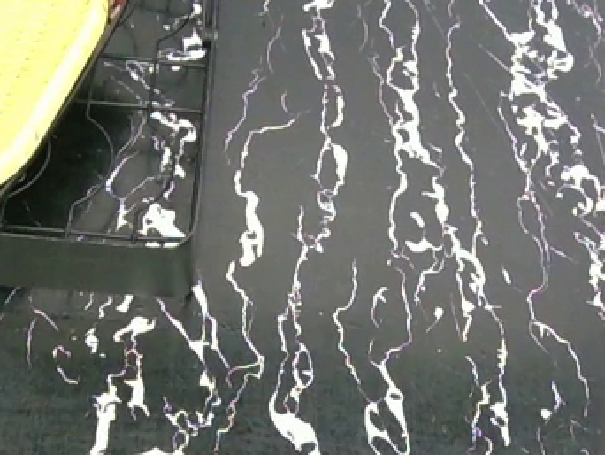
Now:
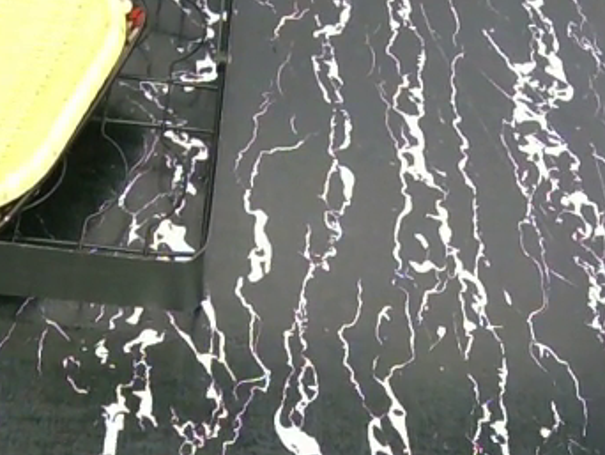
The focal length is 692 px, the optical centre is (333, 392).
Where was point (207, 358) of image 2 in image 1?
[200, 345]
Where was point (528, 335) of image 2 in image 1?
[527, 314]
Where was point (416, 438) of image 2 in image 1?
[414, 422]
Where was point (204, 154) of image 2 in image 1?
[192, 135]
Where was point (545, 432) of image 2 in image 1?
[546, 414]
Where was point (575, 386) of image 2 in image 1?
[577, 366]
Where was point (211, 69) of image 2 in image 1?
[198, 47]
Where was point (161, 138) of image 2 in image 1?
[148, 120]
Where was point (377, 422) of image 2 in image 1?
[374, 406]
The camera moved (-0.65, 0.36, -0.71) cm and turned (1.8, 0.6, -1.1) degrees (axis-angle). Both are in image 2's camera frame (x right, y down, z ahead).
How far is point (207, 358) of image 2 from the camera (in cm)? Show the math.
Same point in image 1: (200, 345)
Lens distortion: small
Without the rotation = (200, 345) rotated by (-1.8, -0.6, 1.1) degrees = (193, 364)
Shift in x = 193 - 207 = -14 px
Pixels from centre = 193 - 333 = -140 px
Depth = (focal length * move right - pixels from centre * move ahead) / shift = (692 * (-0.65) - (-140) * (-0.71)) / (-14) = (-449.8 - 99.4) / (-14) = -549.2 / (-14) = 39.2 cm
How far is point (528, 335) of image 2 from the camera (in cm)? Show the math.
Same point in image 1: (527, 314)
Lens distortion: small
Without the rotation = (527, 314) rotated by (-1.8, -0.6, 1.1) degrees = (520, 340)
Shift in x = 520 - 528 = -8 px, too small to triangulate
Depth: about 45.5 cm
